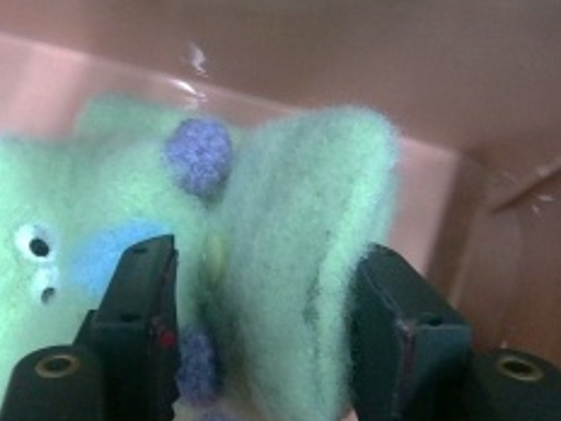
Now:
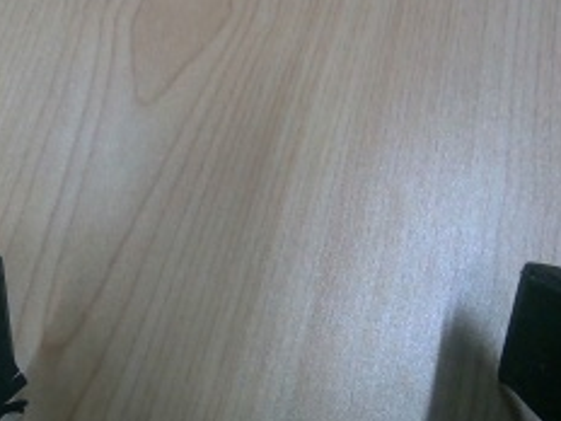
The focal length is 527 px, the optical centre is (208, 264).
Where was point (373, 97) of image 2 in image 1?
out of view
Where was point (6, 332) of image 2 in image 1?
on the gripper
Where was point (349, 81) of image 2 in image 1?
out of view
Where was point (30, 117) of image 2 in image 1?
out of view
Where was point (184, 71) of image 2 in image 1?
out of view
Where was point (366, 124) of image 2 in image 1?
out of view
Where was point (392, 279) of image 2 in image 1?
out of view
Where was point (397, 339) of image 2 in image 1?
out of view
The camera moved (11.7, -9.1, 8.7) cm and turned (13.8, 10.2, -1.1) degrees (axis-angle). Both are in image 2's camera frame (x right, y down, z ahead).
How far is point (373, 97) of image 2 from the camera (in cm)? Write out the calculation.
Match in image 1: out of view, so can't triangulate
Estimated depth: about 12.0 cm
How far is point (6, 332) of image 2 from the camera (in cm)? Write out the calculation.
Match in image 1: it moves with the camera, so can't triangulate
Estimated depth: about 8.1 cm
